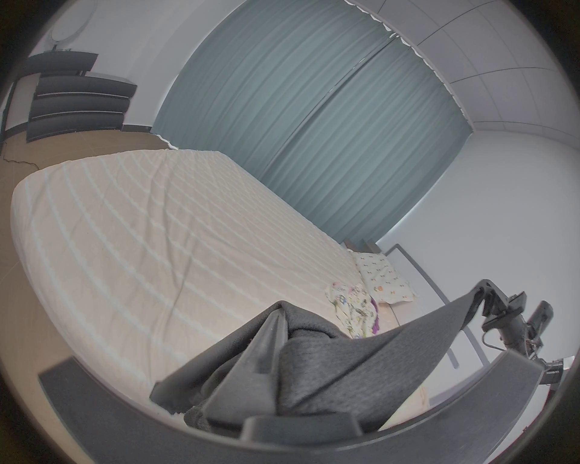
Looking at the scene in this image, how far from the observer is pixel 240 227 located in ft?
2.17

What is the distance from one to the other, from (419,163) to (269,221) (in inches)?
75.36

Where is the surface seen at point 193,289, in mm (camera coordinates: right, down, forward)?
(-234, 141, 333)

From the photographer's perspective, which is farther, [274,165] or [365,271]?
[274,165]

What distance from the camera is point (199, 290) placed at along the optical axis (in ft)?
1.13

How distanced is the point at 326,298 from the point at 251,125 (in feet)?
5.73

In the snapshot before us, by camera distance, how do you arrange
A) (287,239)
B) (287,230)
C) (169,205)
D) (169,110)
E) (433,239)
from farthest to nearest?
(169,110), (433,239), (287,230), (287,239), (169,205)

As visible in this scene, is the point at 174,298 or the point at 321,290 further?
the point at 321,290

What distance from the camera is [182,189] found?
1.842ft

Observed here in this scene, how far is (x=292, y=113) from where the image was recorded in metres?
1.38

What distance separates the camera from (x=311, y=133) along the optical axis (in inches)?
57.47

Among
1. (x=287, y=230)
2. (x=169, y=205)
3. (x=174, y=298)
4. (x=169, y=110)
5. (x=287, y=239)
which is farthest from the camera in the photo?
(x=169, y=110)

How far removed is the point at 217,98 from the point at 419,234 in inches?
105.48

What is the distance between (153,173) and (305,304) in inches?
31.77

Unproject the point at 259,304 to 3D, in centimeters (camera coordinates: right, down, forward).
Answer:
(-8.8, 21.8, 43.9)

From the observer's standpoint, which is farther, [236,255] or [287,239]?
[287,239]

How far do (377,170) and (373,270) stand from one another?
109.2 centimetres

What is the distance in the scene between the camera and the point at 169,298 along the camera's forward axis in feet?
0.90

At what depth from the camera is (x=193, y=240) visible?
43.8 centimetres

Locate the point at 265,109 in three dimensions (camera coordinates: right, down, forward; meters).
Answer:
(-0.254, -1.288, 1.387)

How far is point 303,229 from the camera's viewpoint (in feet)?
3.96

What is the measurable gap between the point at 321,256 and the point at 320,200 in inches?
35.83

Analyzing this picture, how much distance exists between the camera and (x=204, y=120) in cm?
145.1
